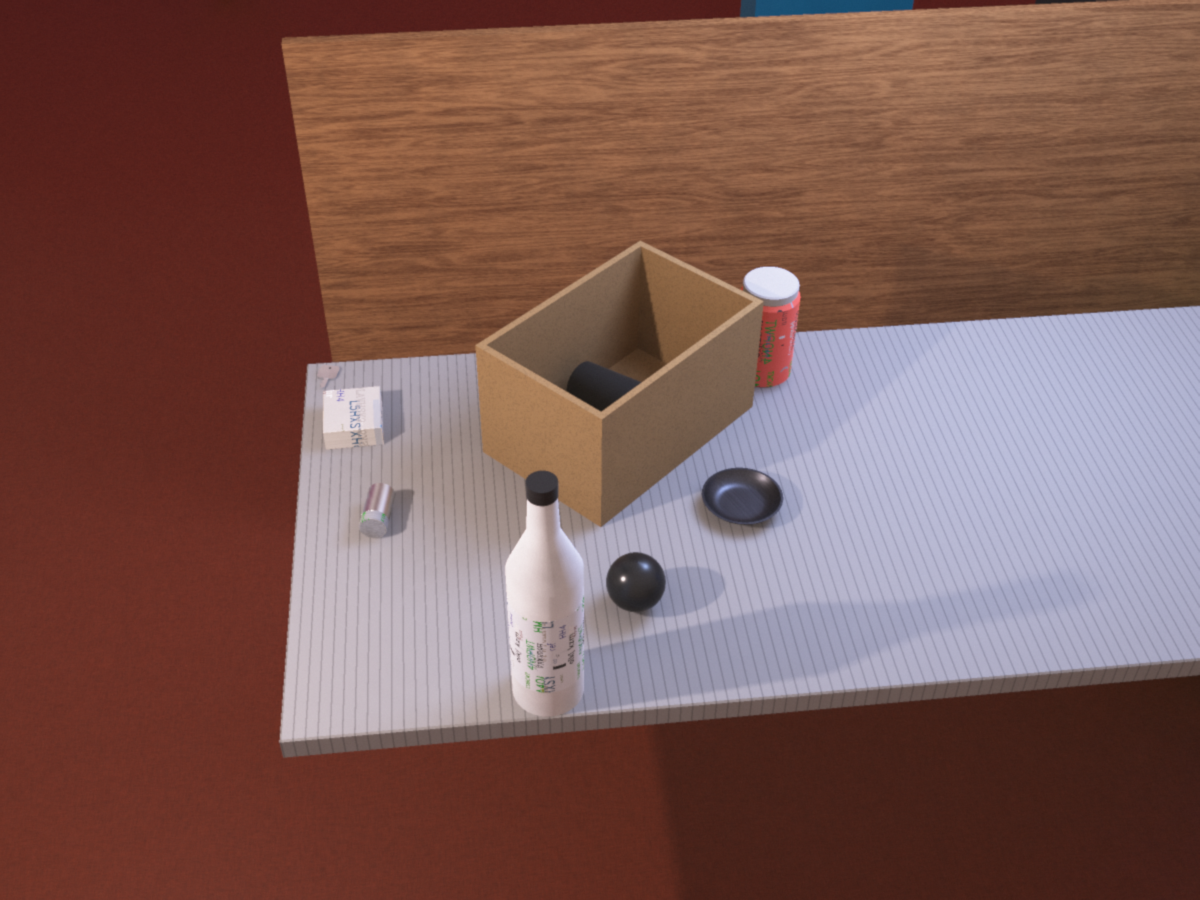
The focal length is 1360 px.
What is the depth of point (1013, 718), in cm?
228.0
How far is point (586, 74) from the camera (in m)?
1.986
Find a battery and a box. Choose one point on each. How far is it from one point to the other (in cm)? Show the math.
Battery: pixel (377, 510), depth ~ 159.5 cm
Box: pixel (352, 417), depth ~ 172.2 cm
Gap in the image plane ~ 12.4 cm
Depth gap = 172.2 - 159.5 = 12.7 cm
Distance = sqrt(gap in the image plane**2 + depth gap**2) = sqrt(12.4**2 + 12.7**2) = 17.7 cm
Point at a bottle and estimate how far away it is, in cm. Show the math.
Pixel: (545, 607)
Edge pixels: (507, 593), (583, 593)
Span in pixels = 583 - 507 = 76 px
True span ~ 7.3 cm
Distance = focal length * true span / span in pixels = 1360 * 7.3 / 76 = 130.6 cm
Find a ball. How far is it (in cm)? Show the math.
Pixel: (635, 582)
Edge pixels: (606, 582), (665, 582)
Span in pixels = 665 - 606 = 59 px
True span ~ 6.5 cm
Distance = focal length * true span / span in pixels = 1360 * 6.5 / 59 = 149.8 cm
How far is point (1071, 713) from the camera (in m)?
2.289
